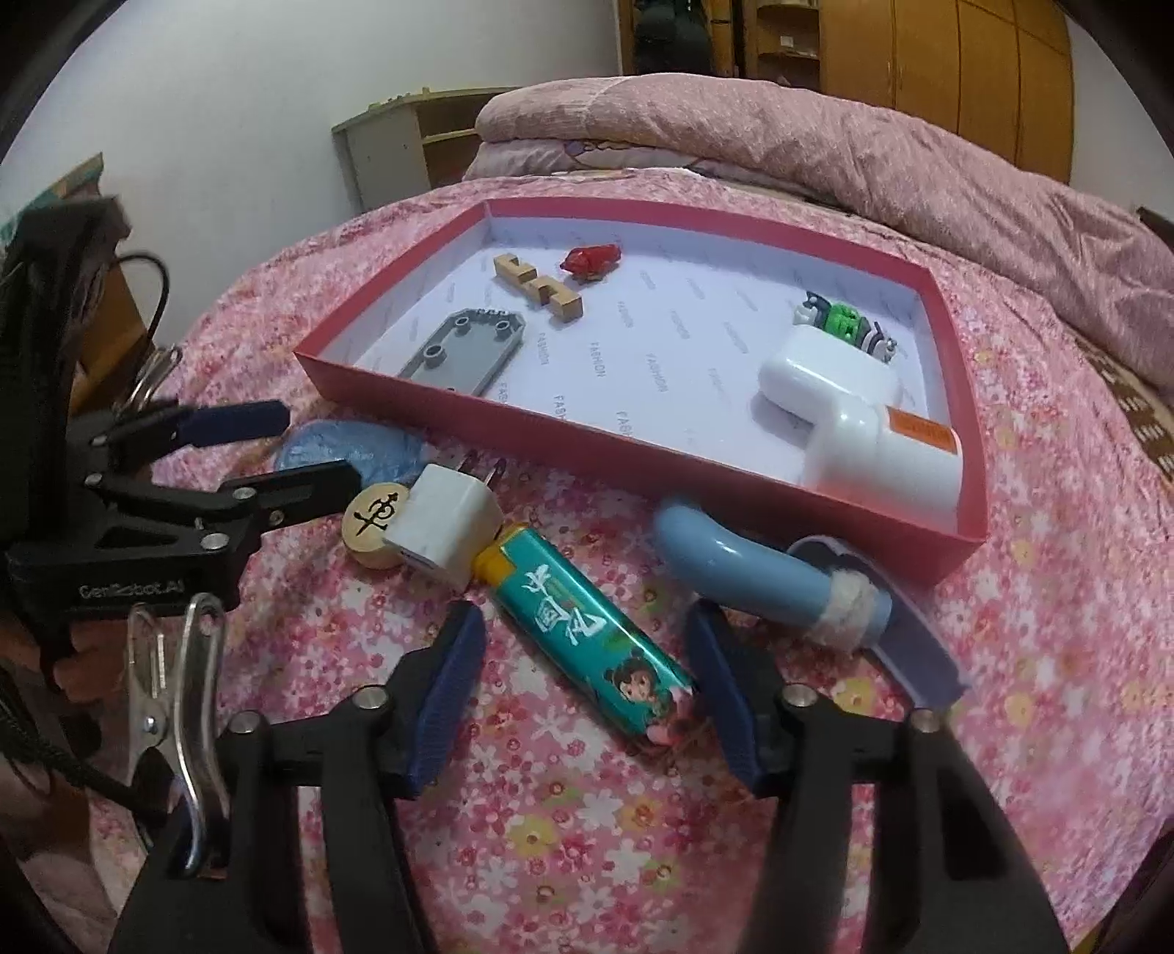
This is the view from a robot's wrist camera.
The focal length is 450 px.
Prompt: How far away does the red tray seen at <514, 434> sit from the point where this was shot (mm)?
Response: 145 millimetres.

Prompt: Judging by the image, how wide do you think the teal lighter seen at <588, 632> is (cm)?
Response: 2.3 centimetres.

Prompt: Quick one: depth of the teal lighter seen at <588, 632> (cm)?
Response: 11.5 centimetres.

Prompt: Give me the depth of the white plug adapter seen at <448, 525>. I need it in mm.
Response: 123 millimetres.

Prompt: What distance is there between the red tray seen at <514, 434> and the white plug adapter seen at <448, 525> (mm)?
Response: 39 millimetres.

